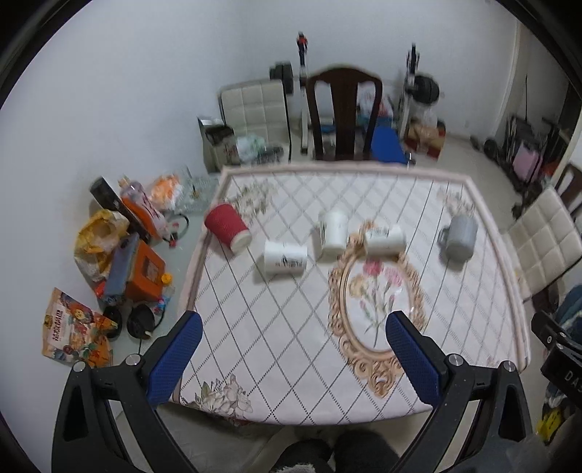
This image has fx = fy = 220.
Going by depth from the camera, is the patterned table at 291,364 the nearer one relative to the white mug at 284,257?
yes

Need the farther of pixel 310,139 and the grey mug at 460,235 from the camera. Tell me briefly.
Pixel 310,139 is more distant.

Please report the distance between the lens and the dark wooden chair at 344,113. Tell me briefly.
1048 mm, roughly.

How do the red cup at 227,226 and pixel 397,399 compare, which is closer to the camera? Tell me briefly.
Pixel 397,399, by the look of it.

